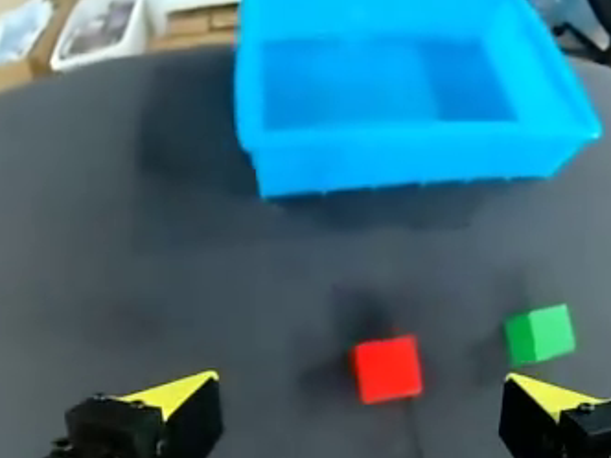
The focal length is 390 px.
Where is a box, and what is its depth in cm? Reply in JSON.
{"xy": [400, 96], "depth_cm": 29.0}
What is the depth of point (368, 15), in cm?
28.7
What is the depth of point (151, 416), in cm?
7.0
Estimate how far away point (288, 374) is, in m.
0.207
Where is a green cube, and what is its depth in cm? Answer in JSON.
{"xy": [541, 332], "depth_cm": 20.8}
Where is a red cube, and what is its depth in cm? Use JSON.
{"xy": [385, 368], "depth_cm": 18.8}
